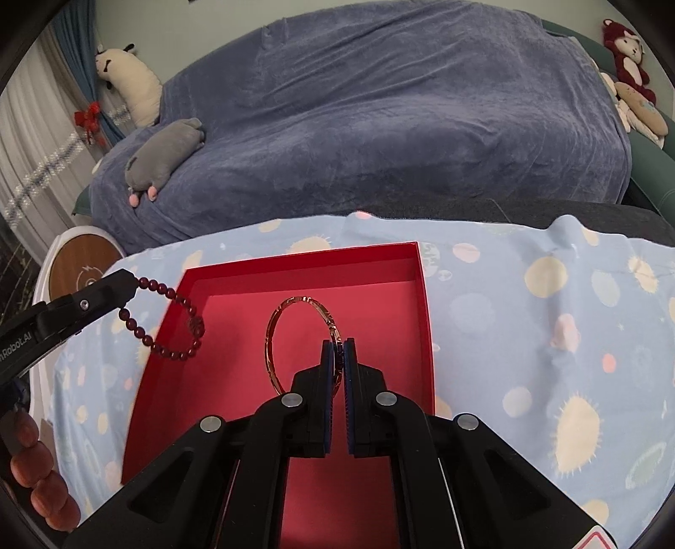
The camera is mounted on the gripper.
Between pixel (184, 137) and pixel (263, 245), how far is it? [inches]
39 inches.
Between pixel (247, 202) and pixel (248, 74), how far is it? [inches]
29 inches.
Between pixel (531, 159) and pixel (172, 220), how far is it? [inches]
48 inches.
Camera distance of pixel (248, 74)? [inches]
34 inches.
